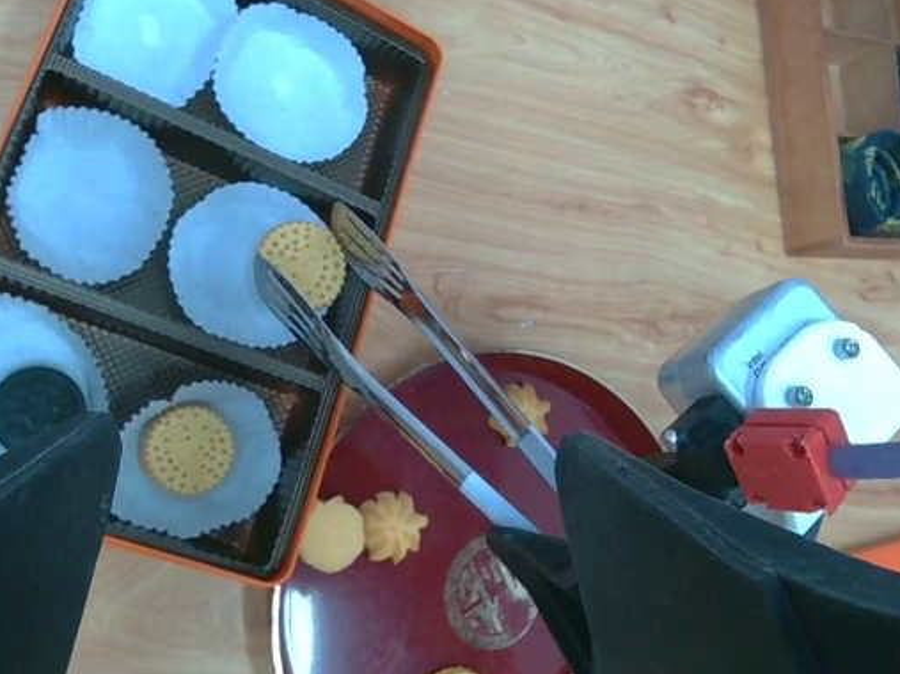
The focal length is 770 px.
If I slice the image with a vertical cut through the gripper, which piece, left or right, would contain the golden cookie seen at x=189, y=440?
Answer:
Left.
Which way, right or left, should you tell someone standing behind the camera and facing the same way to turn so the tray seen at x=158, y=353 is straight ahead?
Answer:
Left.
To tow the golden cookie closer to the centre of the photo, which side of it should the rope be tied to, left or right?
Answer:
Right.
